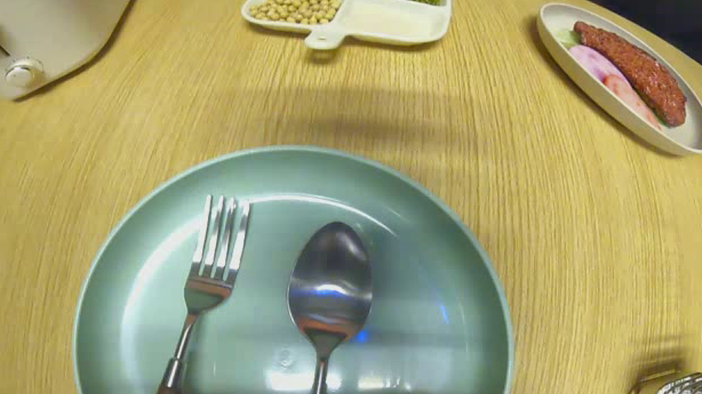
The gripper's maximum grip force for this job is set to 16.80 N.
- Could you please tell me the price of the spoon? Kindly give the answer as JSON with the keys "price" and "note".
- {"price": null, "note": "The price can't be told from the photo."}
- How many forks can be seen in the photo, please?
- One fork
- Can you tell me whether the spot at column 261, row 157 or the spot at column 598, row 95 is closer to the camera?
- The spot at column 261, row 157.
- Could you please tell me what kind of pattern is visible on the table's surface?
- Wood grain
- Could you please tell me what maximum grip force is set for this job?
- The maximum grip force is set to 16.80 N.
